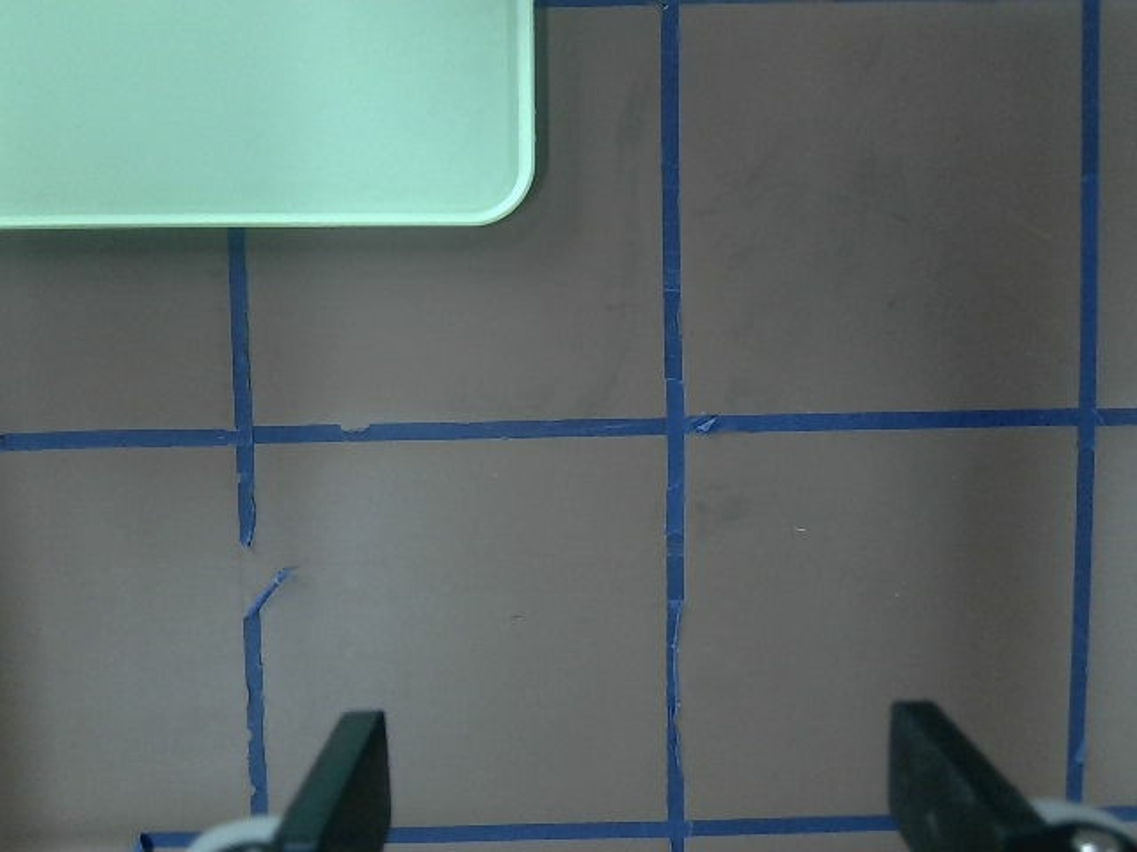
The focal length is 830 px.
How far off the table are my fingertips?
30.7 cm
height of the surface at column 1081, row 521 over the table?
0.0 cm
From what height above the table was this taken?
46.3 cm
